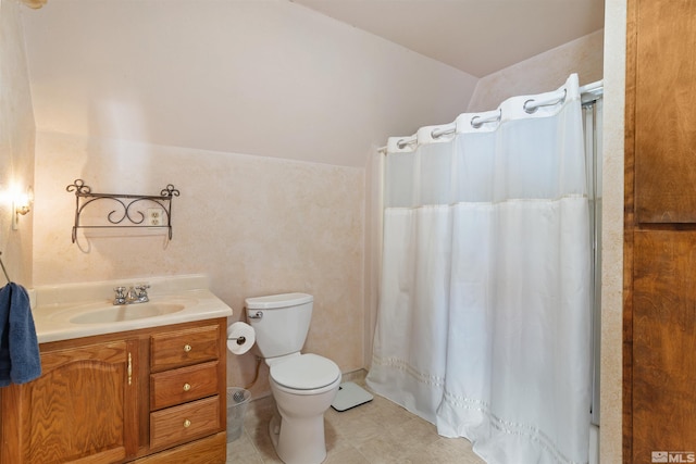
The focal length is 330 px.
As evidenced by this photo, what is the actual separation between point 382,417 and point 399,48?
2394 millimetres

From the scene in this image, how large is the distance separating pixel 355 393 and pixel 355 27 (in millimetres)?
2413

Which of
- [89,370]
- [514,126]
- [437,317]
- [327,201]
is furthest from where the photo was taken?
[327,201]

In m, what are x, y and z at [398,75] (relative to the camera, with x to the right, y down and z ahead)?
(0.35, -1.08, 2.27)

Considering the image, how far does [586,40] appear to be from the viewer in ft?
6.70

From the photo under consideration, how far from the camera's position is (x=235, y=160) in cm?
213

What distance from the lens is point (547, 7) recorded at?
1.80m

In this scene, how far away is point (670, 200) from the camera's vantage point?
3.34 feet

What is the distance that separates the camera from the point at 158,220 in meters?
1.91

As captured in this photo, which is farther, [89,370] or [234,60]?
[234,60]

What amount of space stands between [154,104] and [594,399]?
2.59 meters

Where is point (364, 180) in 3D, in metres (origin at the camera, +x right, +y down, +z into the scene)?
(0.14, -0.41, 2.64)

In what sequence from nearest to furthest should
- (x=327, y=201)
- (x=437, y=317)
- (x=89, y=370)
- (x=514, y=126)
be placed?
(x=89, y=370), (x=514, y=126), (x=437, y=317), (x=327, y=201)

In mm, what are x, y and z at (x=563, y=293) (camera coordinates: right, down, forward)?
(960, 276, 1460)

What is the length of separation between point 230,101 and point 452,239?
5.06ft

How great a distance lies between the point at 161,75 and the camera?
5.58ft

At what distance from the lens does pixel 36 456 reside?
124 cm

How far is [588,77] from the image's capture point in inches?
80.9

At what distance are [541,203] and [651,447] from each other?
0.98 metres

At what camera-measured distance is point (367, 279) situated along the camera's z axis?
2668 mm

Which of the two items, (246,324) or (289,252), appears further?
(289,252)

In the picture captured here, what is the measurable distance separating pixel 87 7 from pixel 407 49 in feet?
5.64

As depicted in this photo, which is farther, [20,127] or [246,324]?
[246,324]
